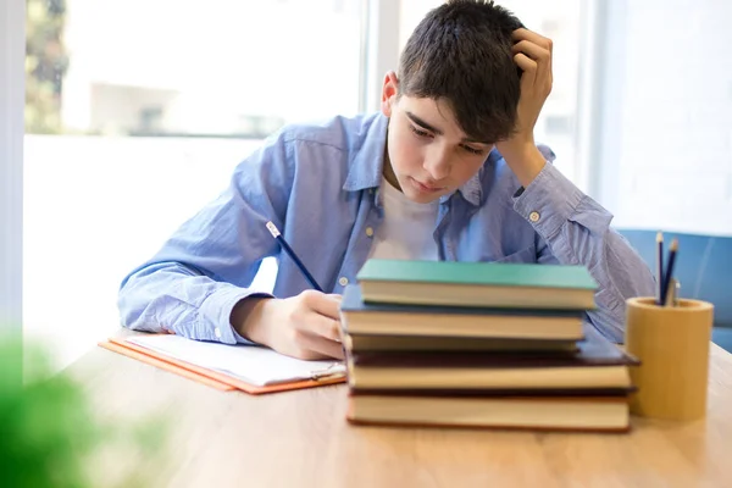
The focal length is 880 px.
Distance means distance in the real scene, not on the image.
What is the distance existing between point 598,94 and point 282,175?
1485 millimetres

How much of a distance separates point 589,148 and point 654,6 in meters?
0.45

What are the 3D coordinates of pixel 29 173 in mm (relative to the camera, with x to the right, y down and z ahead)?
(-854, -178, 2230)

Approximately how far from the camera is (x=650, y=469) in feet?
2.29

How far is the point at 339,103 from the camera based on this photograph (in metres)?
2.53

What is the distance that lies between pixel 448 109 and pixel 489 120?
2.4 inches

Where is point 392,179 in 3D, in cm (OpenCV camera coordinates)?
(5, -11, 155)

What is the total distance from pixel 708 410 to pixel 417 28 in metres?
0.73

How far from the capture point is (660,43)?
2463 millimetres

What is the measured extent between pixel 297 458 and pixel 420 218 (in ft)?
2.85

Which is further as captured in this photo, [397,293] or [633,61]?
[633,61]

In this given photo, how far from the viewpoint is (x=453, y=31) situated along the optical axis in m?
1.29

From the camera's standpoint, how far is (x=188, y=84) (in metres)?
2.40

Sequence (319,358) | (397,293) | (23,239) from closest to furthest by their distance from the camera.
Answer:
1. (397,293)
2. (319,358)
3. (23,239)

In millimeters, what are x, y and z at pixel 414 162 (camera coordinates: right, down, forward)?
(72, -121, 1310)

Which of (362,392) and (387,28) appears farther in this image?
(387,28)

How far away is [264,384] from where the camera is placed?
91 centimetres

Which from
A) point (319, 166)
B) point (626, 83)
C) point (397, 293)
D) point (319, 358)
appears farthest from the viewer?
point (626, 83)

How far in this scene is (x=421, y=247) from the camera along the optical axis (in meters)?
1.52

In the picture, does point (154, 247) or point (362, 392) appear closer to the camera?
point (362, 392)

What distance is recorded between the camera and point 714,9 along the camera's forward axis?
2283 millimetres

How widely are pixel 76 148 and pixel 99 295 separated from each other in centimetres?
39

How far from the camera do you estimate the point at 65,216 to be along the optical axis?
2.30m
